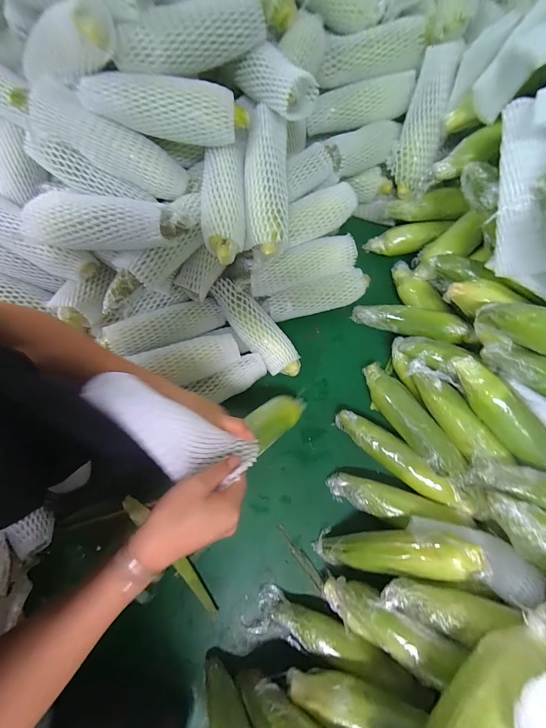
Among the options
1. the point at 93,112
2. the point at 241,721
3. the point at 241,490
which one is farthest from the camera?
the point at 93,112

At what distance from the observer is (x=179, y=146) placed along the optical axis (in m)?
0.493

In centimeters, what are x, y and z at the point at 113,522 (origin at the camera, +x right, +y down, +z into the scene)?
(-27.3, 27.2, 50.6)

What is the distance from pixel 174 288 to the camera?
0.528m

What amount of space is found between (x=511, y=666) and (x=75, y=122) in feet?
2.713

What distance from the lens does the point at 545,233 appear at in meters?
0.391

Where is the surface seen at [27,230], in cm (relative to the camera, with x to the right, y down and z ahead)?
(-35.3, -19.2, 42.5)

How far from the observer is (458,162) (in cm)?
48.8

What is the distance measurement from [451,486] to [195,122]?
652 mm

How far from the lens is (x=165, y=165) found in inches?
18.40

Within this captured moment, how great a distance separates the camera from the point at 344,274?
0.572 metres

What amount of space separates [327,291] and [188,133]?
0.333 metres

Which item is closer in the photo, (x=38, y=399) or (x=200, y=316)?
(x=38, y=399)

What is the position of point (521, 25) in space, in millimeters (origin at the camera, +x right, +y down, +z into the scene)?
(346, -472, 412)

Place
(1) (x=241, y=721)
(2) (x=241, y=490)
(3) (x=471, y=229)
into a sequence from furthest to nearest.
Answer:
(3) (x=471, y=229) > (1) (x=241, y=721) > (2) (x=241, y=490)

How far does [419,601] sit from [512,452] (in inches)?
9.33

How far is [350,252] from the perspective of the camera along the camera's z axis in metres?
0.559

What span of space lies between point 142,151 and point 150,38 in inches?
4.81

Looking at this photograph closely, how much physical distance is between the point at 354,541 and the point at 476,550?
0.155 metres

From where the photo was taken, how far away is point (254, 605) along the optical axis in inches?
17.83

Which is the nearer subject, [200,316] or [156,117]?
[156,117]

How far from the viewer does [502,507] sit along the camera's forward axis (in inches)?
14.15

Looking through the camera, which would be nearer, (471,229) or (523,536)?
(523,536)
